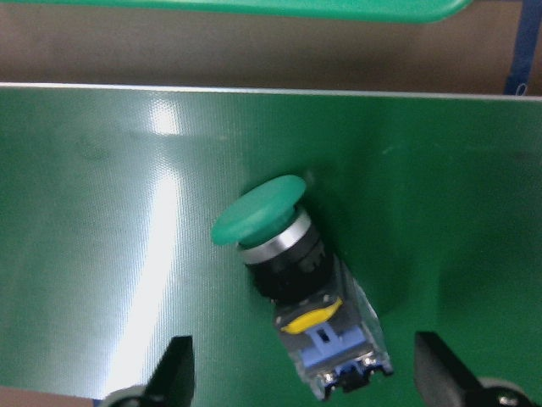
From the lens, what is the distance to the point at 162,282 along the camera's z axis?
175 millimetres

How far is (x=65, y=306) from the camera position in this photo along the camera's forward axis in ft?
0.608

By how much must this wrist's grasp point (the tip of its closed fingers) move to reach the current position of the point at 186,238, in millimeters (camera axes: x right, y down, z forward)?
(-48, -43, 7)

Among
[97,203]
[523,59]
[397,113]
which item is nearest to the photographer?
[397,113]

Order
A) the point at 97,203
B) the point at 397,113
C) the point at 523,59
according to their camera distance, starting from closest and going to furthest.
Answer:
the point at 397,113
the point at 97,203
the point at 523,59

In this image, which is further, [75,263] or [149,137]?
[75,263]

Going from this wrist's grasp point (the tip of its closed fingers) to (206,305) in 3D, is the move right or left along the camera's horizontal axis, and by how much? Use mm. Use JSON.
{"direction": "left", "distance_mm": 41}

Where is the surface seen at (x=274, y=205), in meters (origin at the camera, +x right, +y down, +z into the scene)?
(0.001, 0.001, 0.138)

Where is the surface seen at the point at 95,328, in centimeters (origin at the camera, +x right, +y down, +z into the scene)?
(-8.4, 5.9, 18.7)

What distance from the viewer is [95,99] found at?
15.3 cm

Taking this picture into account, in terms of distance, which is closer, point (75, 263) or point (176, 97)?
point (176, 97)

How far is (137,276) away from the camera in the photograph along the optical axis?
0.176 meters

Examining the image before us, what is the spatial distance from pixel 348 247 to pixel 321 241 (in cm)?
1.7

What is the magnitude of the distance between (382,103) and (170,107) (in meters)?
0.079

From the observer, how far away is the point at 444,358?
4.72 inches

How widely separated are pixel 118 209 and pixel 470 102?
0.469 feet

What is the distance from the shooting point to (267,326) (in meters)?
0.175

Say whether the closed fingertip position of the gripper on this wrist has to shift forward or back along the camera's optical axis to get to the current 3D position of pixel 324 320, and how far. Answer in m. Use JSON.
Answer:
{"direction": "back", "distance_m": 0.023}

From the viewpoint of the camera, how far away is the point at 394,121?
14.2 cm

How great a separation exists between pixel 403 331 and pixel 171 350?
3.83 inches

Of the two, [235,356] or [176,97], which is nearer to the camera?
[176,97]

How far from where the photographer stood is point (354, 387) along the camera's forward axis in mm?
141

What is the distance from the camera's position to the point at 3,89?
156mm

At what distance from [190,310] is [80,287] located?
5.3 cm

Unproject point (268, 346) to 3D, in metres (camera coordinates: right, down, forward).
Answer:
(-0.002, 0.064, 0.177)

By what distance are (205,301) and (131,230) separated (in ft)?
0.147

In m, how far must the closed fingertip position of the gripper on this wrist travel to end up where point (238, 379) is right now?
0.044
